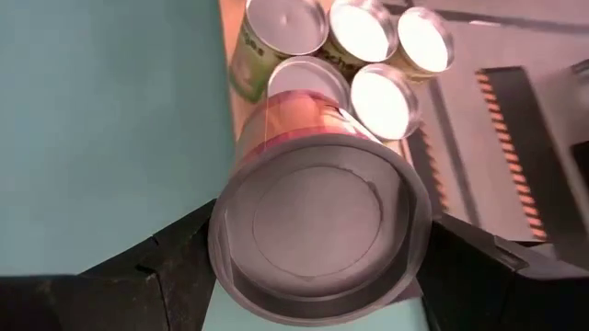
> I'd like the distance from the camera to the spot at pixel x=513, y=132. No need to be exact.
1709 mm.
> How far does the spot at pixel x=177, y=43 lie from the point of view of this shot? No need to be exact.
327 mm.
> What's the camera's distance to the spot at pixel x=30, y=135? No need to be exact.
264 mm.
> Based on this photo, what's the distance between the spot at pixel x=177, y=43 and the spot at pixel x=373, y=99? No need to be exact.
226 mm.
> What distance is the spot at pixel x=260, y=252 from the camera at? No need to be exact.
94 mm.
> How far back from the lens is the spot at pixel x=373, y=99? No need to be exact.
235 mm.
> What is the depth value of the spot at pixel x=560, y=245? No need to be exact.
1660 mm.
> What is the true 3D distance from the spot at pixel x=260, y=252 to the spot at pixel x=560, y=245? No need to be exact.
2221 mm.
